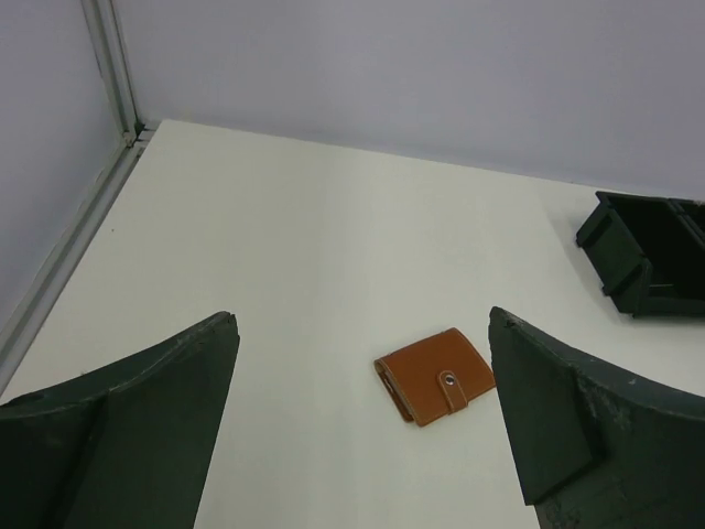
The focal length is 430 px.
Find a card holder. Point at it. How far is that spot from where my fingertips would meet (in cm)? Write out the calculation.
Where the fingertips would meet: at (360, 320), depth: about 14.9 cm
Card holder: at (435, 376), depth: about 43.2 cm
Forward = object depth - fingertip depth = 43.2 - 14.9 = 28.3 cm
Right of the fingertips: about 7.7 cm
Down from the fingertips: about 9.2 cm
Straight-line distance = sqrt(forward^2 + right^2 + down^2) = sqrt(28.3^2 + 7.7^2 + 9.2^2) = 30.7 cm
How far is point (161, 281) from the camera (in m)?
0.467
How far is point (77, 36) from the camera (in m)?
0.523
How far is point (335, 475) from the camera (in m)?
0.368
